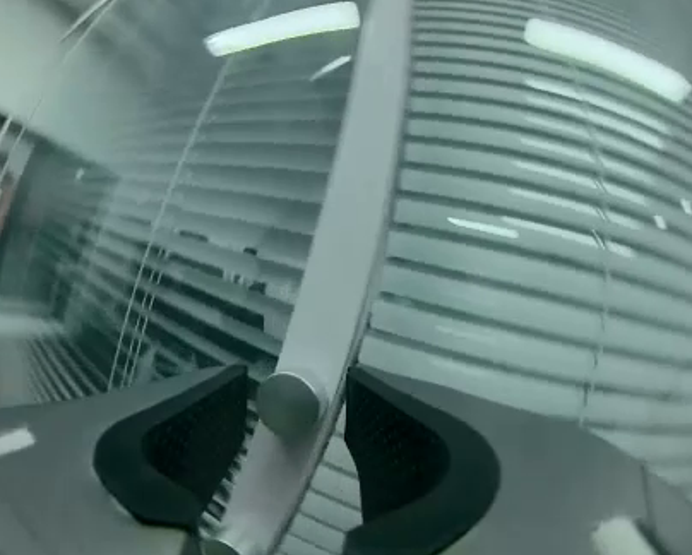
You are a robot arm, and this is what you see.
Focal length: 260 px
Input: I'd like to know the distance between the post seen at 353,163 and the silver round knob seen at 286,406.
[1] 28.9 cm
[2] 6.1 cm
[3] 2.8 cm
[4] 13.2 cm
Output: [4]
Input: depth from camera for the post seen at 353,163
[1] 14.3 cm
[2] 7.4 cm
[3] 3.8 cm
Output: [1]
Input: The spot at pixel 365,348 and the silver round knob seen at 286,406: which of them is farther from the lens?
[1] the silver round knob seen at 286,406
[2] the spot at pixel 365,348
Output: [2]
